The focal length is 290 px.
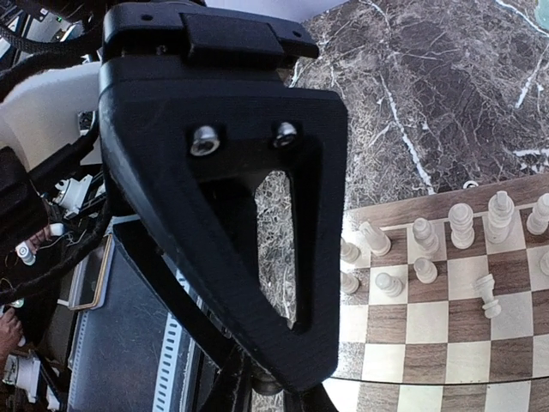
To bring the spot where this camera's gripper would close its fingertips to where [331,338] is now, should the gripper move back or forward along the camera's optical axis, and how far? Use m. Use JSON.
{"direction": "back", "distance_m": 0.025}

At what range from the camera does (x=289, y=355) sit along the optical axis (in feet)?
0.207

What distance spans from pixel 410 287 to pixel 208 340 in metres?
0.157

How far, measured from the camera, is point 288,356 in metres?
0.063

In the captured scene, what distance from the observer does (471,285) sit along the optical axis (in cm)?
16.4

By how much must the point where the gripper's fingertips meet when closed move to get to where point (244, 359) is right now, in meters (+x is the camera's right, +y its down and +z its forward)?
(-0.007, -0.007, -0.015)

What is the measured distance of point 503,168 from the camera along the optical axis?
19.6 cm

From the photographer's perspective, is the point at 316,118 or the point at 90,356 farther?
the point at 90,356

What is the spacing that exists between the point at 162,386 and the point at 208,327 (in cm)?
32.1

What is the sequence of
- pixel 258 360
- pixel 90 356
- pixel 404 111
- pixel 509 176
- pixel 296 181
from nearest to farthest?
pixel 258 360 → pixel 296 181 → pixel 509 176 → pixel 404 111 → pixel 90 356

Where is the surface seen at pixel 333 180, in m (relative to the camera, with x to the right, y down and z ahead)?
(0.017, -0.007, 0.074)

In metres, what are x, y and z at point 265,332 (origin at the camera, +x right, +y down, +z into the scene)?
(0.000, 0.028, 0.061)

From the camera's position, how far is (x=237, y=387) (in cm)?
6.6

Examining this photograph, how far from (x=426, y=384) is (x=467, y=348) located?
0.036 metres

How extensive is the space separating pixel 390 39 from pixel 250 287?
41.8 centimetres

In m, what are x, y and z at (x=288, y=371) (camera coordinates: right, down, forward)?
(0.005, 0.039, 0.062)

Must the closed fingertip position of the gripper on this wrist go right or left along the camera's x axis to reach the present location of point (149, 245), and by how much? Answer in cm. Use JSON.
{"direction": "left", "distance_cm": 4.4}

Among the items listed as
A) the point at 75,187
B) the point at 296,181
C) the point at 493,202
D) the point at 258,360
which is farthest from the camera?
the point at 75,187

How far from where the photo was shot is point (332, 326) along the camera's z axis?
0.070 m

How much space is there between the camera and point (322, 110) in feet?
0.232

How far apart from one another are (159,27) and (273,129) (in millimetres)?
37

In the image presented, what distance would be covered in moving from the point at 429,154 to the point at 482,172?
56mm

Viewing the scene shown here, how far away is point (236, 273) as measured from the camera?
0.196 ft

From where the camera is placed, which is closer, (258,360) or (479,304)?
(258,360)

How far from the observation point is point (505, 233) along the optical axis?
0.499ft

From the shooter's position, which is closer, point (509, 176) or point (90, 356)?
point (509, 176)

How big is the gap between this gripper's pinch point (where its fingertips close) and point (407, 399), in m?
0.138
